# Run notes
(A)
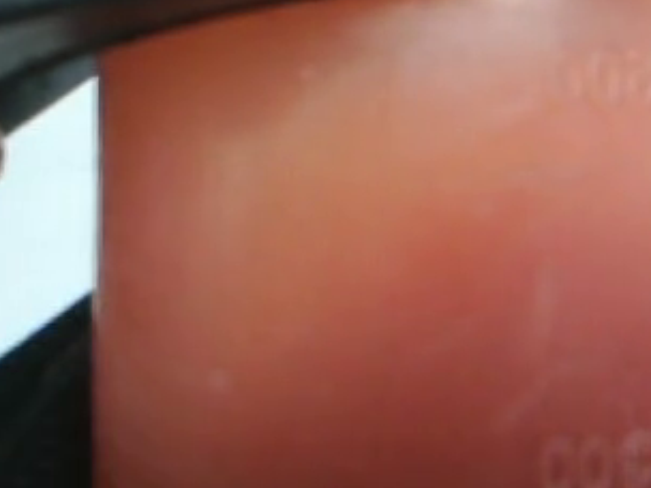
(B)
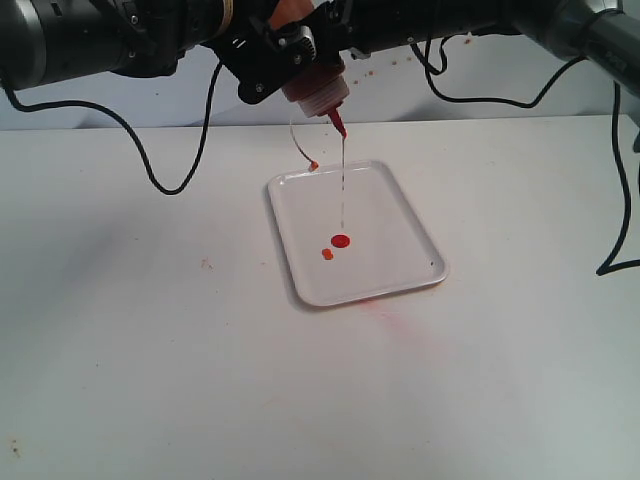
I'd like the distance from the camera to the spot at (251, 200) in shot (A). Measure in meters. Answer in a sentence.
The distance from the camera to the spot at (251, 200) in shot (A) is 0.078 meters.

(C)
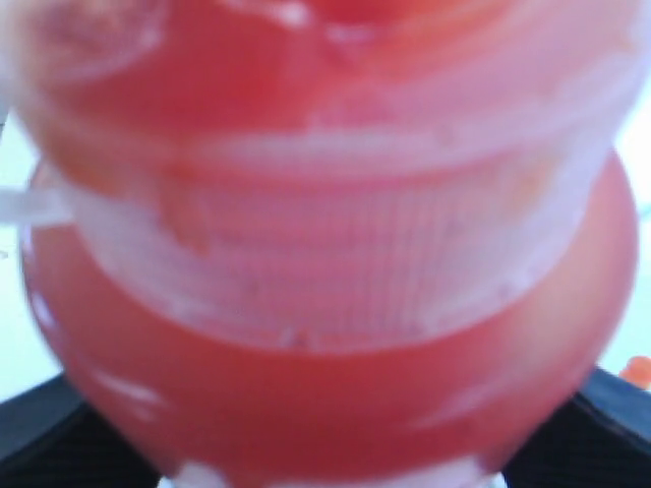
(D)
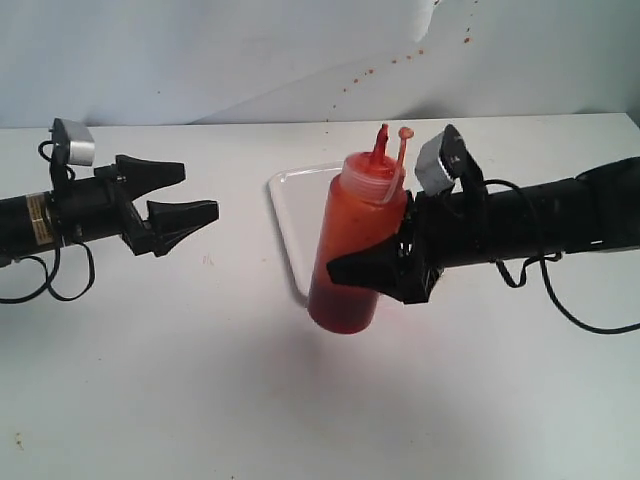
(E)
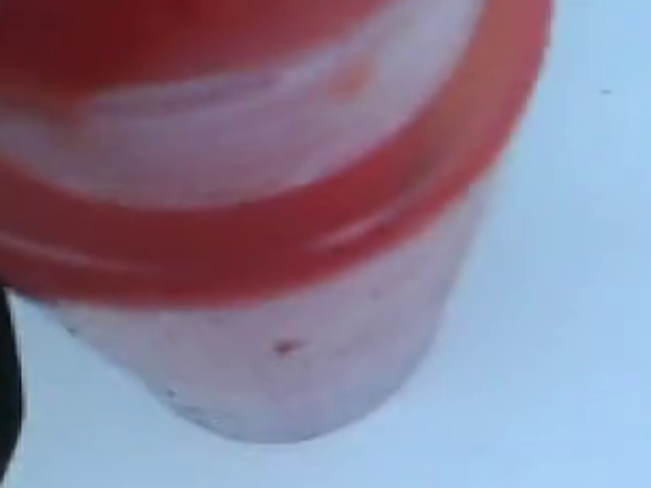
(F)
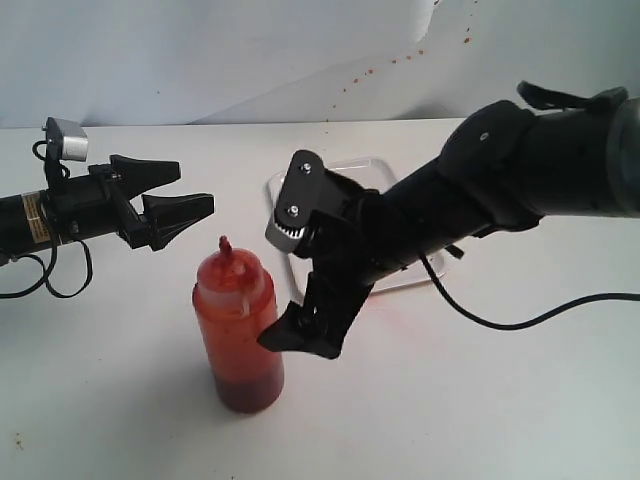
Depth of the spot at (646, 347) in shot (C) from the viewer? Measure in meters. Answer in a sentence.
Measured from the camera, the spot at (646, 347) in shot (C) is 0.237 meters away.

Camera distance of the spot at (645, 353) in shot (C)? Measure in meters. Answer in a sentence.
By my estimate, the spot at (645, 353) in shot (C) is 0.235 meters from the camera.

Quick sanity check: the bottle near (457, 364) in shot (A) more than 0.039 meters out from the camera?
yes

